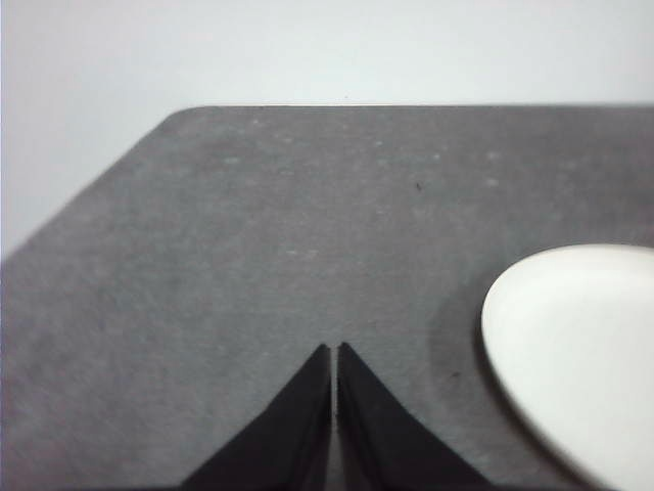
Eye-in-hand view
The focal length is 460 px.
From the fingertips, how far forward (along the gripper axis) is the white plate seen at (578, 353)? -> Around 13.5 cm forward.
can u tell if the white plate seen at (578, 353) is left or right of gripper -> Right, judging by the image.
